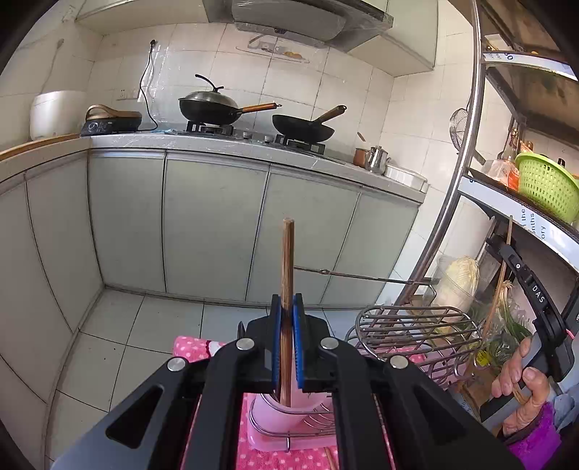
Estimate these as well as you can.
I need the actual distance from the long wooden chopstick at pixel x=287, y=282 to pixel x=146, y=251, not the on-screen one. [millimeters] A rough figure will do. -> 954
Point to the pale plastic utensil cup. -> x=286, y=411
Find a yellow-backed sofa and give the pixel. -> not in view
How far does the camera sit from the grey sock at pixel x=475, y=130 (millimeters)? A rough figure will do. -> not in this picture
